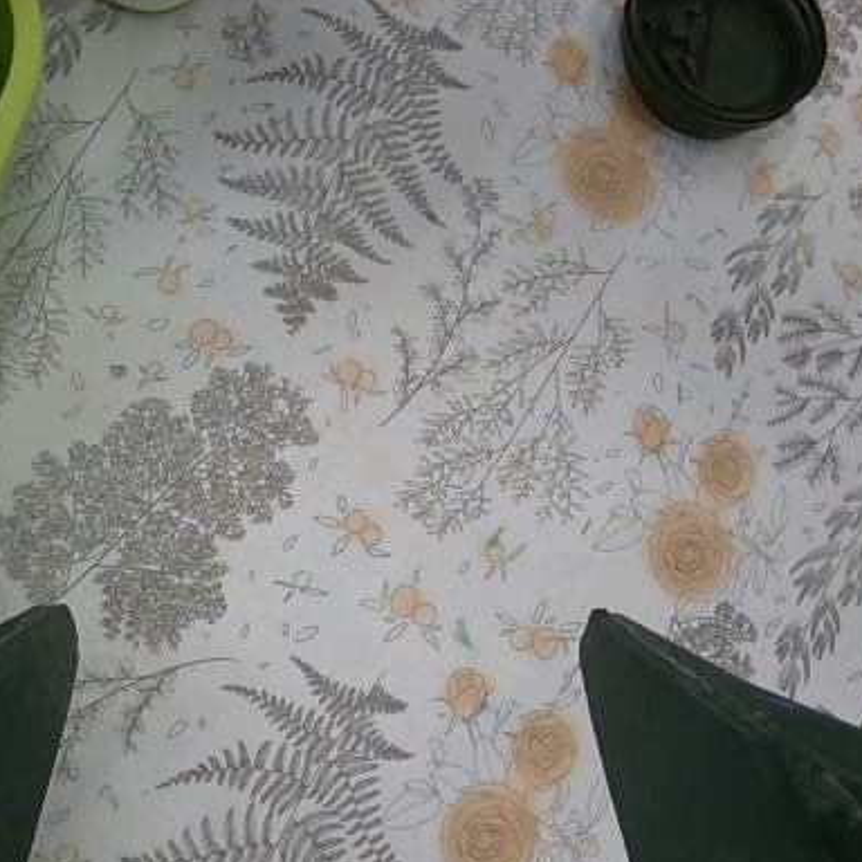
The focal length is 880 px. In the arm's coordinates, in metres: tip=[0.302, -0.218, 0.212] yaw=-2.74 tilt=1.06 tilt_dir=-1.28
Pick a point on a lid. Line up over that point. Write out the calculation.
Lid: pixel (726, 54)
Where the gripper would land: (236, 656)
Error right in the image ≈ 0.214 m
Error up in the image ≈ 0.270 m
Image right, in the arm's axes = (cos(yaw), sin(yaw)) = (cos(-2.74), sin(-2.74)) = (-0.920, -0.391)
Image up, in the arm's axes = (-sin(yaw), cos(yaw)) = (0.391, -0.920)
Move = error right × image right + error up × image up = 0.214 × (-0.920, -0.391) + 0.270 × (0.391, -0.920) = (-0.091, -0.332) m
Goal = tip + move = (0.302, -0.218) + (-0.091, -0.332) = (0.211, -0.550) m
Distance to move = √((-0.091)² + (-0.332)²) = 0.344 m
Lined up before moving (within 0.02 m)? 0.344 ≥ 0.02, so no
